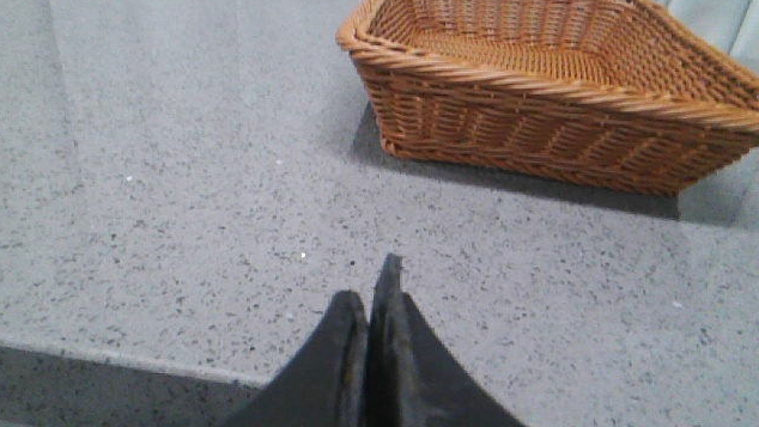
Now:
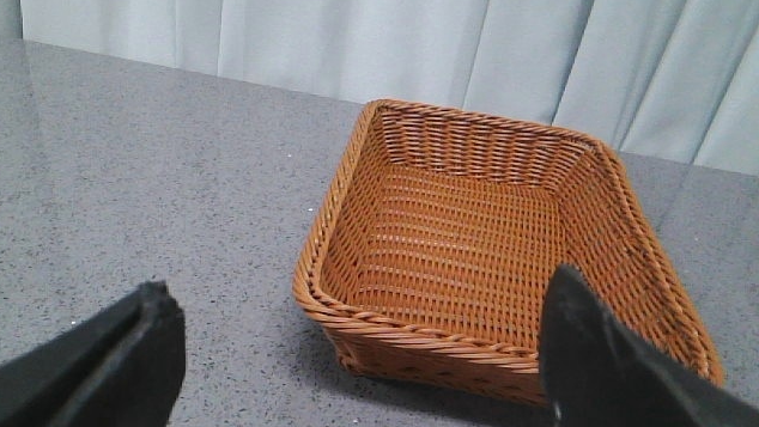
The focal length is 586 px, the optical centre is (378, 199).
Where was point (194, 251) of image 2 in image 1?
[223, 76]
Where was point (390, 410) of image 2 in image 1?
[443, 182]
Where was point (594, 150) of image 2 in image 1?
[634, 3]
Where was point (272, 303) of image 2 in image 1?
[308, 111]
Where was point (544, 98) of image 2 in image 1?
out of view
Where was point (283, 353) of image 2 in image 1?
[324, 142]
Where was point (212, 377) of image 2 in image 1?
[251, 151]
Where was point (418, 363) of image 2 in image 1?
[473, 121]
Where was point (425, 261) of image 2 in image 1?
hidden
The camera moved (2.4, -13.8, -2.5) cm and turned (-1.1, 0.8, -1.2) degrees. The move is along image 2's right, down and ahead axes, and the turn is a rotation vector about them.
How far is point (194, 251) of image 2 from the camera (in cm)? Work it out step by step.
Match in image 1: (223, 76)
Lens distortion: small
With the camera's turn undone = (223, 76) rotated by (1.1, -0.8, 1.2) degrees = (216, 60)
Parallax in y = 60 - 251 = -191 px
Pixels from centre = 60 - 199 = -139 px
Depth = (focal length · move down - pixels from centre · move ahead) / parallax = (586 · (-13.8) - (-139) · (-2.5)) / (-191) = (-8086.8 - 347.5) / (-191) = -8434.3 / (-191) = 44.2 cm
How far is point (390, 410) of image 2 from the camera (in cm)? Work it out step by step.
Match in image 1: (443, 182)
Lens distortion: small
With the camera's turn undone = (443, 182) rotated by (1.1, -0.8, 1.2) degrees = (435, 172)
Parallax in y = 172 - 410 = -238 px
Pixels from centre = 172 - 199 = -27 px
Depth = (focal length · move down - pixels from centre · move ahead) / parallax = (586 · (-13.8) - (-27) · (-2.5)) / (-238) = (-8086.8 - 67.5) / (-238) = -8154.3 / (-238) = 34.3 cm
